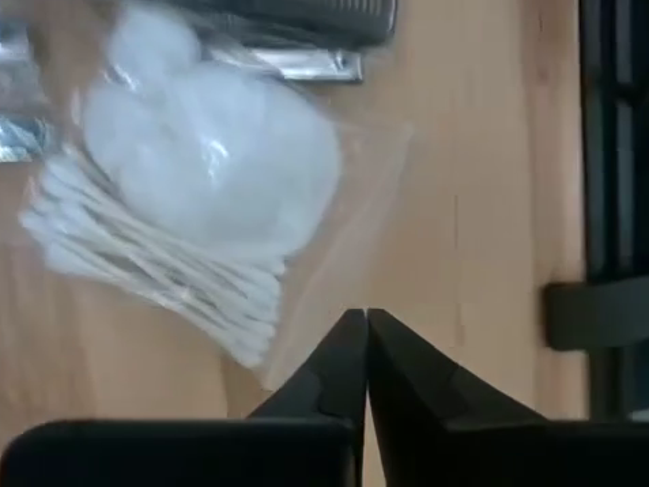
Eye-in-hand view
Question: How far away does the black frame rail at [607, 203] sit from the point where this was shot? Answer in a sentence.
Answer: It's roughly 6.7 in from the lens.

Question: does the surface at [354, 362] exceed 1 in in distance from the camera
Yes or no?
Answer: Yes.

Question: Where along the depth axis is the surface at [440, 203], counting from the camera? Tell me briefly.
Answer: Maybe 6.3 in.

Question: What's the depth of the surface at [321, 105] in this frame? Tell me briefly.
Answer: 5.9 in, roughly.

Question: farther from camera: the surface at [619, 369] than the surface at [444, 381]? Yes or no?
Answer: Yes.

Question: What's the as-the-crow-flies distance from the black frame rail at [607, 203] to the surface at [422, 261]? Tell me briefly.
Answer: Around 3.1 in.

